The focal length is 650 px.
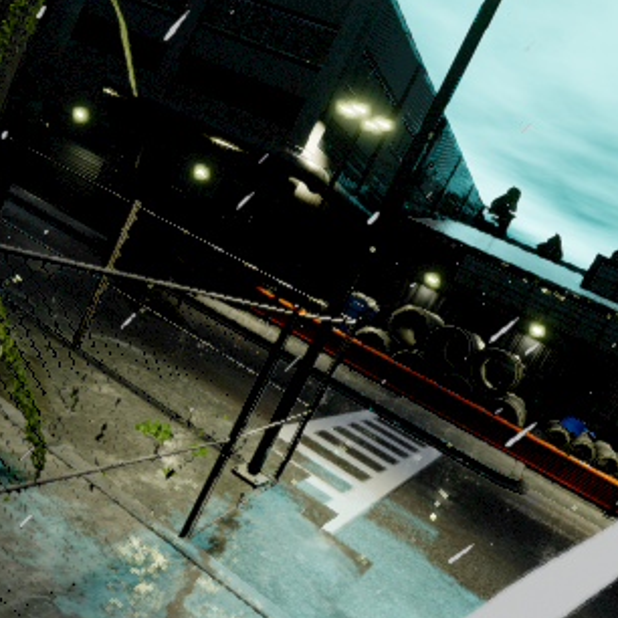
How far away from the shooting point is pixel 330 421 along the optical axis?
17699mm

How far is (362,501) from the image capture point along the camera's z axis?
1248 cm

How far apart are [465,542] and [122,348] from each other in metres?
8.46

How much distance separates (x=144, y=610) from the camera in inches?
223

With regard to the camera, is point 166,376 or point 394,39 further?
point 394,39

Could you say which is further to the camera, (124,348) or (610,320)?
(610,320)

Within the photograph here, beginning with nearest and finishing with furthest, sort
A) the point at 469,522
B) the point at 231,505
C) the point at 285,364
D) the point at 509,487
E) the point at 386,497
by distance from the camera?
the point at 231,505, the point at 386,497, the point at 469,522, the point at 509,487, the point at 285,364

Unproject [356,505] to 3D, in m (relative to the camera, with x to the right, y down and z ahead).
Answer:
(0.87, 3.80, 12.09)

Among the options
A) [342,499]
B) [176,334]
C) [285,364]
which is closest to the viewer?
[342,499]

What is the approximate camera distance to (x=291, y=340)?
28.2 metres

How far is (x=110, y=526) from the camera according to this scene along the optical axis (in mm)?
6751

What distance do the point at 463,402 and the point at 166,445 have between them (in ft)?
59.5

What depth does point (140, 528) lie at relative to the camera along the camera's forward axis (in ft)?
23.0

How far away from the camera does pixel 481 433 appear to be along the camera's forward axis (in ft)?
84.6

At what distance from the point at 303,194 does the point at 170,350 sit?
53.3 feet

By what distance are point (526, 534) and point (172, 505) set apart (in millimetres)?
11199

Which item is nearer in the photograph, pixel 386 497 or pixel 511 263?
pixel 386 497

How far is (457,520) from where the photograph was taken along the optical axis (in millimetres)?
14459

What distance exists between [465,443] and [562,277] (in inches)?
718

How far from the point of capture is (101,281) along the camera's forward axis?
12.3 metres

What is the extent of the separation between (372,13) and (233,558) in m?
26.2

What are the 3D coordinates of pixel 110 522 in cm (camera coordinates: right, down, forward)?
(-221, 237, 683)

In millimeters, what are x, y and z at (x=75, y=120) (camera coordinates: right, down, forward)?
(-12406, -9774, 34253)
